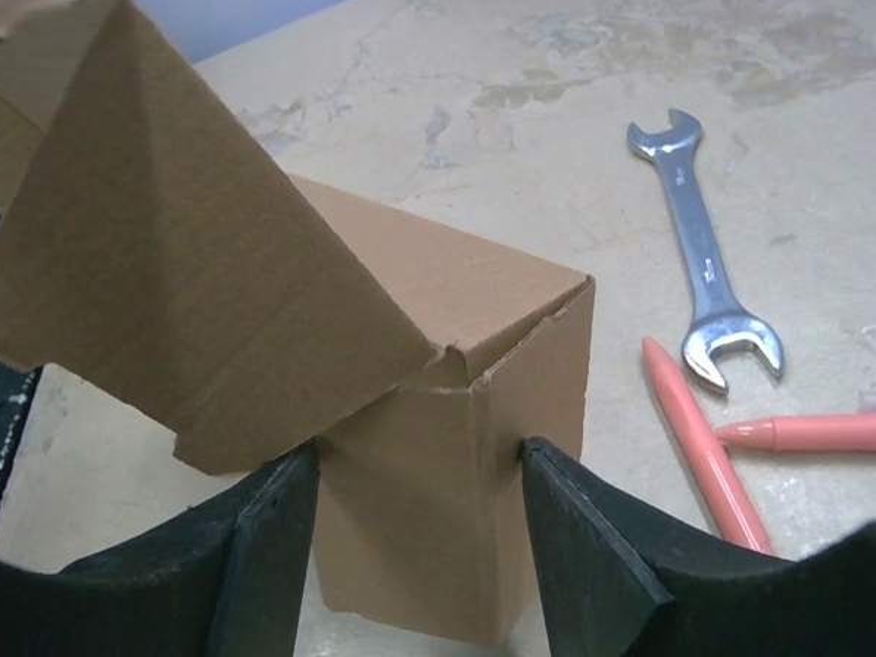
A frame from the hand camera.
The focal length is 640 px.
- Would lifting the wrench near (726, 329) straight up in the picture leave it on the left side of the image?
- No
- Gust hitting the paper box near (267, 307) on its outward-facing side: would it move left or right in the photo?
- Right
